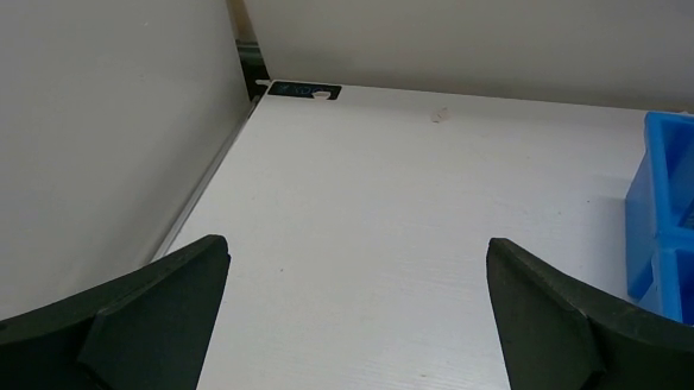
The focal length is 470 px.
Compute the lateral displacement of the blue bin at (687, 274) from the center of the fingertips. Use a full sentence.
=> The lateral move that lines the hand up with the blue bin is 25.3 centimeters right.
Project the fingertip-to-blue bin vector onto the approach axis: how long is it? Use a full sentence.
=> The forward distance from the fingertips along the gripper's axis to the blue bin is 10.1 centimeters.
